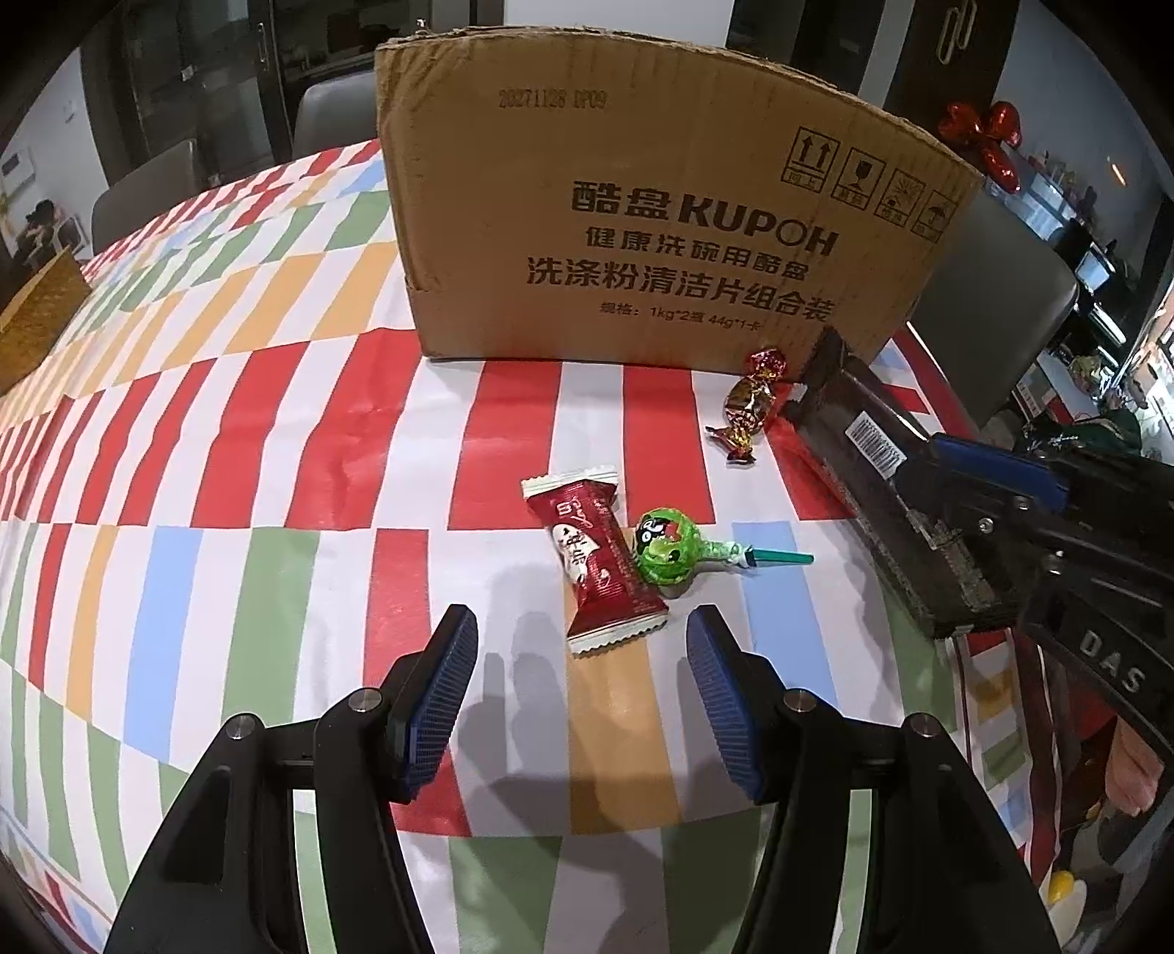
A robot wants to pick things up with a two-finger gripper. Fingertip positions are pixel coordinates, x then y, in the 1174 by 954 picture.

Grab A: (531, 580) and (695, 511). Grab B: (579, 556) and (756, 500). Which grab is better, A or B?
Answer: A

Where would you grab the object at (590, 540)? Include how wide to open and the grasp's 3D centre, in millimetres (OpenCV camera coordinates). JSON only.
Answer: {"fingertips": [[516, 605], [704, 502]], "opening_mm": 82, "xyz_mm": [13, 19, 160]}

